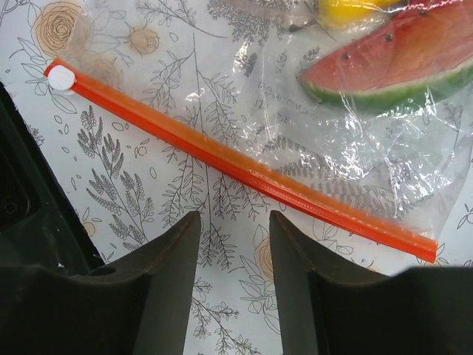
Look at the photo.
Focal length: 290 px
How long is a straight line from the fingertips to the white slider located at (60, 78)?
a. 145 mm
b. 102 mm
a
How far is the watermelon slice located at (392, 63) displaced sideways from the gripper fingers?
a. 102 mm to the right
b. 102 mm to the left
a
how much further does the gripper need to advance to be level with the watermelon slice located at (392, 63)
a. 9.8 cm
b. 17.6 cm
a
